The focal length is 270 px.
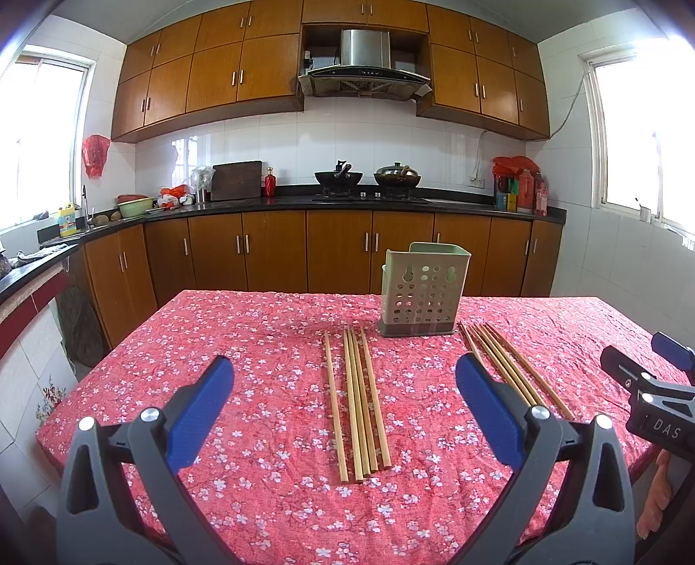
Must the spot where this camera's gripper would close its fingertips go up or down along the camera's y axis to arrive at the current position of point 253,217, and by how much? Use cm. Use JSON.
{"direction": "up", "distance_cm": 42.1}

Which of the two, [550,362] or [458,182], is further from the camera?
[458,182]

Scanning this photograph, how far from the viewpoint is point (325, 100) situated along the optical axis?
1.712 m

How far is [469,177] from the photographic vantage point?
1963 mm

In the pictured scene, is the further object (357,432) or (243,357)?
(243,357)

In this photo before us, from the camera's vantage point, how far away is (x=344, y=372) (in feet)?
1.125

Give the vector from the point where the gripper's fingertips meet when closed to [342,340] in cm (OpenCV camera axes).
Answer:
(-0.5, 5.5, 28.6)

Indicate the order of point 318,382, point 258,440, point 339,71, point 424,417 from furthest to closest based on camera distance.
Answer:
point 339,71
point 318,382
point 424,417
point 258,440

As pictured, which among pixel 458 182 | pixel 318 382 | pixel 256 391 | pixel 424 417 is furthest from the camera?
pixel 458 182

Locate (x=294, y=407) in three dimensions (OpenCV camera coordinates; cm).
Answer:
(-5.9, 14.1, 27.8)

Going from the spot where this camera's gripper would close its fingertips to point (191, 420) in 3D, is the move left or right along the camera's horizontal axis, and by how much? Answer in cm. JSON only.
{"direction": "left", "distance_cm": 5.2}

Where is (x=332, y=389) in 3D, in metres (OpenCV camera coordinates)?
(-0.017, 0.127, 0.306)

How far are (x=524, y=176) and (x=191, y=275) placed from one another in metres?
2.523

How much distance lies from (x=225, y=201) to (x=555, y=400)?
83.71 inches

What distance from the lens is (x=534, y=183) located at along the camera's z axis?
5.284 ft

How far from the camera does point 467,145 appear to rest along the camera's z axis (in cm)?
186.7

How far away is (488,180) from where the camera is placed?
197.1 centimetres

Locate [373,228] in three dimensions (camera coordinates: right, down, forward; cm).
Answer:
(15.7, -32.0, 151.8)

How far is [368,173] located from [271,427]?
1.976 metres

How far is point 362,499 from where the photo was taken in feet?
0.565

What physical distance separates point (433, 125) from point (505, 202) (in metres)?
0.862

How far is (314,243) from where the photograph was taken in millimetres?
1530

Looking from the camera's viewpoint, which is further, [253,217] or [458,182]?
[458,182]

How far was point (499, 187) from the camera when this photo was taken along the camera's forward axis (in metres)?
1.877

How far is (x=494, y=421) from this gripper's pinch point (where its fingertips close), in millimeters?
78

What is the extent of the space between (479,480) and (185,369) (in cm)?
38.5

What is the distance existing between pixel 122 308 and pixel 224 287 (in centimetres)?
71.1
